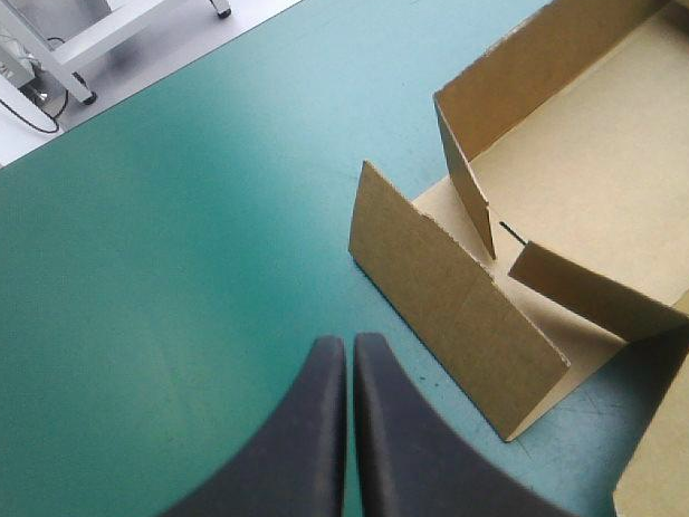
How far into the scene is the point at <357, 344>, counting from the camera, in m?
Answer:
It's 0.112 metres away.
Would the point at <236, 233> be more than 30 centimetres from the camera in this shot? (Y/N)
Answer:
Y
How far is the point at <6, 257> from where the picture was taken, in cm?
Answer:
Roughly 55.3 centimetres from the viewpoint.
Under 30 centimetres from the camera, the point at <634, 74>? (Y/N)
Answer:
N
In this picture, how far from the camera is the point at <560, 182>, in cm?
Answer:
It's about 42.4 centimetres away.
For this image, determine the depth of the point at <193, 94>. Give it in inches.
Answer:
Around 23.1 inches.
